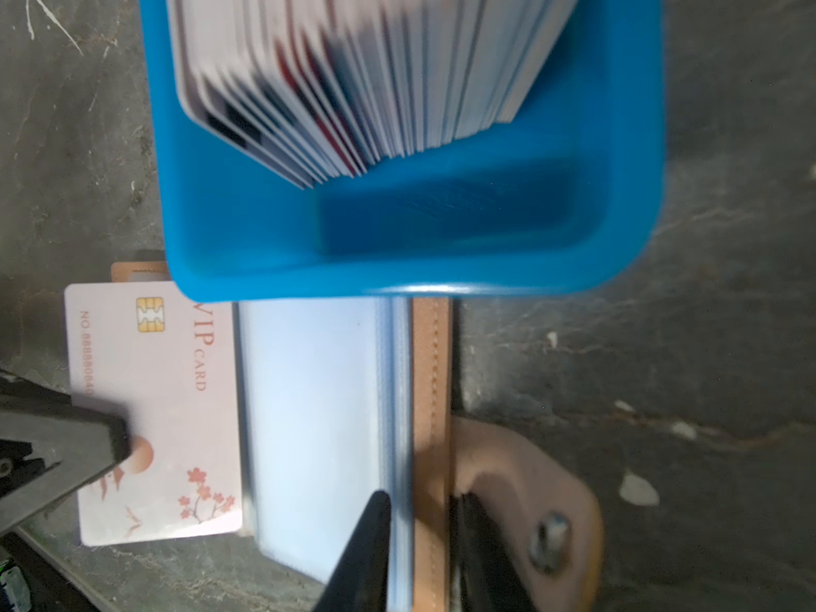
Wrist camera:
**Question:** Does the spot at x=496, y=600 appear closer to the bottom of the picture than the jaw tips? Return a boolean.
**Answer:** True

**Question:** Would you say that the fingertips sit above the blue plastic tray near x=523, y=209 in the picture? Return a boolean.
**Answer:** False

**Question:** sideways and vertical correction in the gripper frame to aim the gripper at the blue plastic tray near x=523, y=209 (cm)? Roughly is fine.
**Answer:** Right: 2 cm and up: 7 cm

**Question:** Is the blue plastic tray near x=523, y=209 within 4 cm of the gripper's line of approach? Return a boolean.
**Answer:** False

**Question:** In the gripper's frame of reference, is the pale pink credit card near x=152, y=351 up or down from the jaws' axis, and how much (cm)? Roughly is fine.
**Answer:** Up: 2 cm

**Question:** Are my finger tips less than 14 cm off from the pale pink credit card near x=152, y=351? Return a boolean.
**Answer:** True

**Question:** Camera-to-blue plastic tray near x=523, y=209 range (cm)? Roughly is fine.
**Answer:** 8 cm

